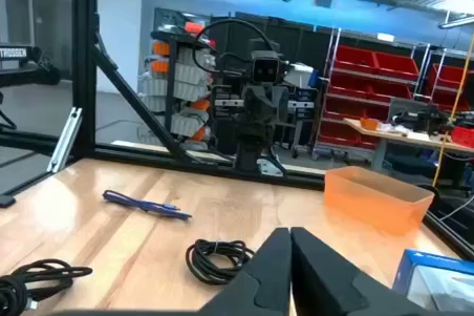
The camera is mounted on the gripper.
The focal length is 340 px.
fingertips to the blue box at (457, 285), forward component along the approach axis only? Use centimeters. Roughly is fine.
Around 19 cm
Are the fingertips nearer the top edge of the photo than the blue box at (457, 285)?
Yes
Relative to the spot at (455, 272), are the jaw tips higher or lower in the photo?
Higher
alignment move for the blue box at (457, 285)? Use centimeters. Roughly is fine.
Right 20 cm and down 16 cm
